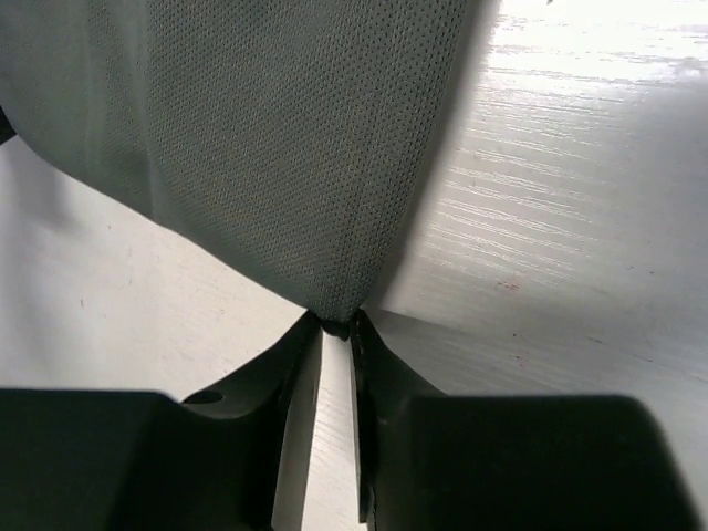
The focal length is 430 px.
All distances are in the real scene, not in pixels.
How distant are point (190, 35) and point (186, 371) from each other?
0.159 meters

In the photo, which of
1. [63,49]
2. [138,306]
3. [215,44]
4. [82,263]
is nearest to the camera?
[215,44]

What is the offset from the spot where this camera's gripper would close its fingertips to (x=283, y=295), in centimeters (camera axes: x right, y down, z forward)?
(-1.9, -0.8, 0.6)

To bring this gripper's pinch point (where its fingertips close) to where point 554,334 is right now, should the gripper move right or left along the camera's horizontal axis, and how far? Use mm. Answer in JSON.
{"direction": "right", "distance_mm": 60}

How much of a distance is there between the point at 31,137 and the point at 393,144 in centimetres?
19.7

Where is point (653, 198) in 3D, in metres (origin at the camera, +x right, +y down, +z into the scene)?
(0.065, -0.016, 0.094)

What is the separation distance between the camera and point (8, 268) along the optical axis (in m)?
0.328

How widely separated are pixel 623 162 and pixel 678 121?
0.47 inches

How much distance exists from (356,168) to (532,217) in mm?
49

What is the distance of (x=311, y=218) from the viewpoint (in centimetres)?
13.6

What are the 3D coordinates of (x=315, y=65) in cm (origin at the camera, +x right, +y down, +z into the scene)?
(-1.1, -5.8, 12.0)

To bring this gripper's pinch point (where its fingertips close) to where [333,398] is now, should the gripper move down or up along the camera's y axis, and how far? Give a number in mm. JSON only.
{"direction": "down", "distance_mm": 33}

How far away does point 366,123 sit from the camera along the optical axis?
118 millimetres

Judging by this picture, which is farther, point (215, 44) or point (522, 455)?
point (215, 44)

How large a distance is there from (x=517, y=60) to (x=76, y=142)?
18.9 cm

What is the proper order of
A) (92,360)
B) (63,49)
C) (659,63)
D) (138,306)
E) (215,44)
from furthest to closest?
(92,360), (138,306), (63,49), (215,44), (659,63)

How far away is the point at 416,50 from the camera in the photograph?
10.6 centimetres

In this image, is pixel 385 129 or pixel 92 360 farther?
pixel 92 360

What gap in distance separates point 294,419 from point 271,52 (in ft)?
0.341

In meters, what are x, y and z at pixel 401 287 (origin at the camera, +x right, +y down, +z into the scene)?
(0.015, 0.005, 0.137)

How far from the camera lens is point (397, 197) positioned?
0.399ft

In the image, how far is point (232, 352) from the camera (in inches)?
7.80

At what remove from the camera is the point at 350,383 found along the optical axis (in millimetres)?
163

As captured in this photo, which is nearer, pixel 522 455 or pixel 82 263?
pixel 522 455

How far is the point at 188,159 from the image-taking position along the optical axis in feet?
0.509

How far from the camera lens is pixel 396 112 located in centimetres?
11.3

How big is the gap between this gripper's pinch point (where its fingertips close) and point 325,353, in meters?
0.022
